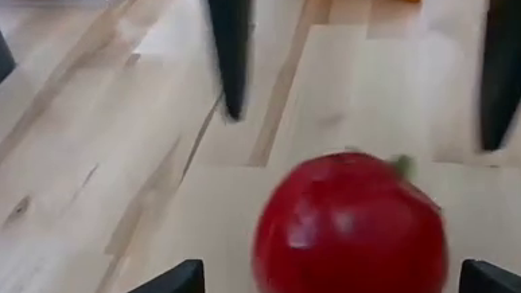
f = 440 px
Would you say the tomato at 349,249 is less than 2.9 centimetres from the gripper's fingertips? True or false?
true
